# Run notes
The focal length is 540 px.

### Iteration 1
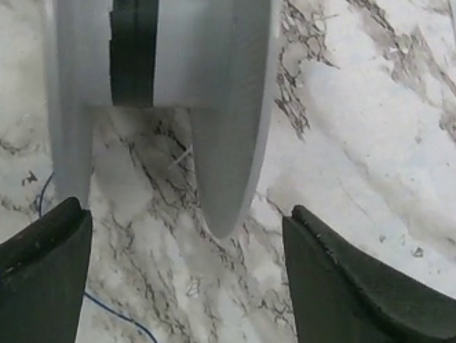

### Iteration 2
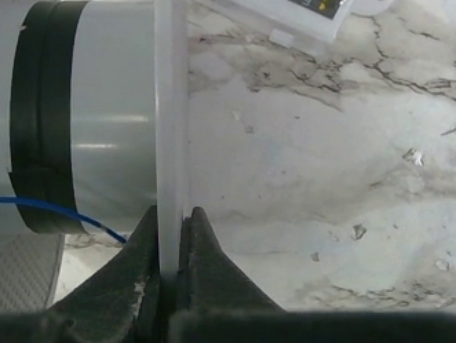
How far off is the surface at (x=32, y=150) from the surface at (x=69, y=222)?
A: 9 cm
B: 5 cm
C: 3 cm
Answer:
C
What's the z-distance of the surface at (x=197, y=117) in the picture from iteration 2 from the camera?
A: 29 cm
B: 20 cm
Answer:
A
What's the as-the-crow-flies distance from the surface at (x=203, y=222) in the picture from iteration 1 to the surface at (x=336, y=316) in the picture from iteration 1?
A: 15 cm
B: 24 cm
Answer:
B
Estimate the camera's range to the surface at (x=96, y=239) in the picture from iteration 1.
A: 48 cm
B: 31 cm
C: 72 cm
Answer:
B
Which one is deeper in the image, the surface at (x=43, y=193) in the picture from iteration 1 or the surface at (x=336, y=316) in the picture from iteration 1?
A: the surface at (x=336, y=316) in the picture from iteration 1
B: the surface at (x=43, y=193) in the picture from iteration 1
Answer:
B
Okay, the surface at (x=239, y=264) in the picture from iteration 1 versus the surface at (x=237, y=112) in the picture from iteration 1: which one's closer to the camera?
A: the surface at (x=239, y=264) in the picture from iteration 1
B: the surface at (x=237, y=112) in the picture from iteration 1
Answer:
B
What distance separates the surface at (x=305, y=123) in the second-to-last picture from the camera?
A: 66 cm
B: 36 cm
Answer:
B
